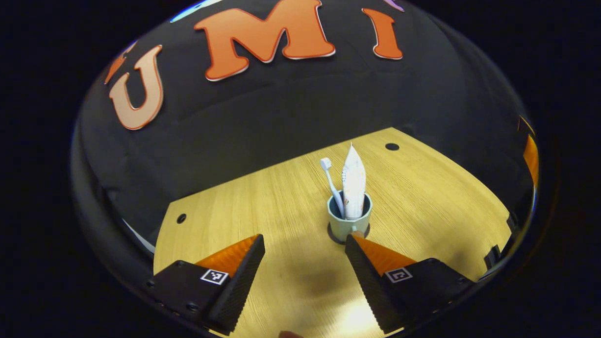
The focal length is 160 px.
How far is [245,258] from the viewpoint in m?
0.095

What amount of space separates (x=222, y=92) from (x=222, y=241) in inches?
18.80

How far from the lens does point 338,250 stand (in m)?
0.301

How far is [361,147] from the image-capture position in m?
0.596

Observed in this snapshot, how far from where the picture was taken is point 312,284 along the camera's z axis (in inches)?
9.54

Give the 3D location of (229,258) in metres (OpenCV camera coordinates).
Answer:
(-0.054, 0.077, 0.091)

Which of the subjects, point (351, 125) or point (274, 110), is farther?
point (351, 125)

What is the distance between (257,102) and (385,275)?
0.469 metres

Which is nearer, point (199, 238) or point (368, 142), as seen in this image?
point (199, 238)

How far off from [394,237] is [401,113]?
1.963ft

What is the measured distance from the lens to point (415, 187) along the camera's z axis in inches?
14.93

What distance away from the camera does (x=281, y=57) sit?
324 mm

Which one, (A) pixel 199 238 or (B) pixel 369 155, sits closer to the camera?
(A) pixel 199 238

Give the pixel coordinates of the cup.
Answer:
(349, 219)

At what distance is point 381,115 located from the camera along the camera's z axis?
0.577 meters

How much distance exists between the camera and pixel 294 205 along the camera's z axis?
45.1 centimetres

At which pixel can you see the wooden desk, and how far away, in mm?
(431, 198), 329 mm

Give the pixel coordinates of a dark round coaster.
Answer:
(332, 236)

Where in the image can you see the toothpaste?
(354, 183)

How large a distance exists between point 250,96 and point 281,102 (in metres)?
0.091

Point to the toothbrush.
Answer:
(331, 183)

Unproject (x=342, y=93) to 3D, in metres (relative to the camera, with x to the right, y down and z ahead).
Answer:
(0.143, -0.292, 0.464)
